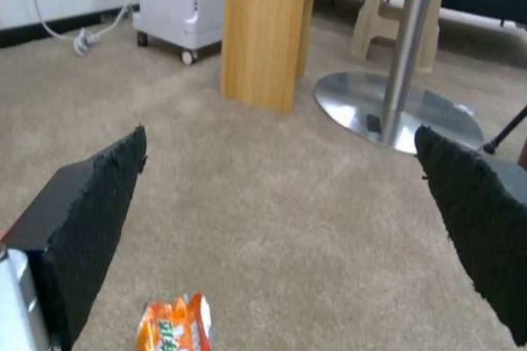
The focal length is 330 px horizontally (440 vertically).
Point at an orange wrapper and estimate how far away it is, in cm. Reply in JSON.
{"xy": [174, 328], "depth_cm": 41.8}
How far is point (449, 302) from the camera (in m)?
0.543
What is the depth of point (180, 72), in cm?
119.0
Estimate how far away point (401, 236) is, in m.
0.653
